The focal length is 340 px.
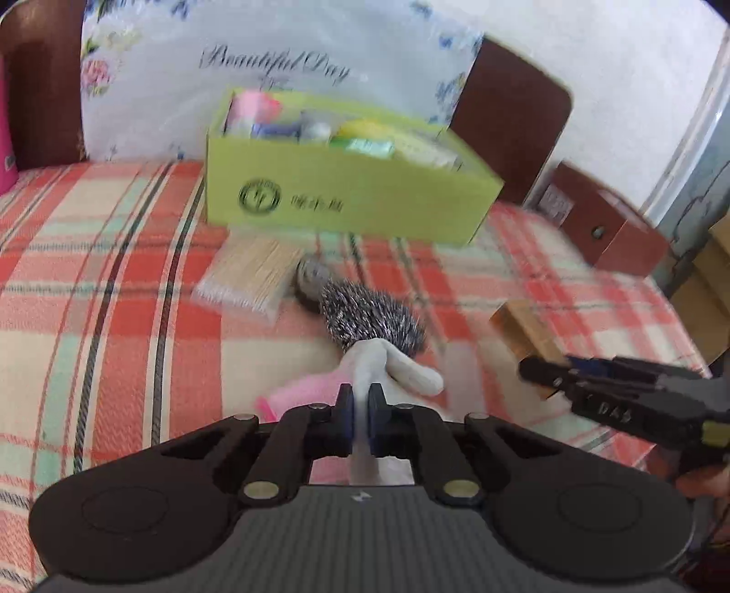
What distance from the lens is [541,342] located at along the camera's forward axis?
0.229m

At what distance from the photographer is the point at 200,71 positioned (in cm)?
28.0

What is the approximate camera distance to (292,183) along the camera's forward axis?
0.869ft

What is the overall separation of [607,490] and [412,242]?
31.9cm

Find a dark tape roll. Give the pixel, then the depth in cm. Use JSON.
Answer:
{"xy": [308, 281], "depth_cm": 24.4}

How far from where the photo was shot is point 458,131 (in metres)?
0.419

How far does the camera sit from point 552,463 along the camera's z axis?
0.062 m

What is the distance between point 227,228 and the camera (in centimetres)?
27.9

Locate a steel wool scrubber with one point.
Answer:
[370,319]

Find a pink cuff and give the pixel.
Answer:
(315, 392)

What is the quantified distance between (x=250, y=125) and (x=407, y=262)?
210mm

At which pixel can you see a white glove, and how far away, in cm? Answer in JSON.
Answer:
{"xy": [397, 365], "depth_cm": 16.2}

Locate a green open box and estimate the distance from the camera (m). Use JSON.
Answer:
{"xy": [347, 201], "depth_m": 0.291}

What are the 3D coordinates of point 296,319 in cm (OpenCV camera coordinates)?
(-4.5, 0.8, 24.0)

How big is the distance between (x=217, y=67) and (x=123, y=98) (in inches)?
4.77

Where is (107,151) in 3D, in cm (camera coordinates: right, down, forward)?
(-32.2, -20.2, 30.9)

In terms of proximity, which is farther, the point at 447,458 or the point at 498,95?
the point at 498,95

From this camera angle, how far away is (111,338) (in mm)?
182

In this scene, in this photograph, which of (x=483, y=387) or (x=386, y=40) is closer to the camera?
(x=483, y=387)

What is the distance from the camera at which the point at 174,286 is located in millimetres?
225

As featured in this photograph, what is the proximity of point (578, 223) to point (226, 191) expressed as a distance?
541 mm

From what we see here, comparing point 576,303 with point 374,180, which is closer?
point 374,180
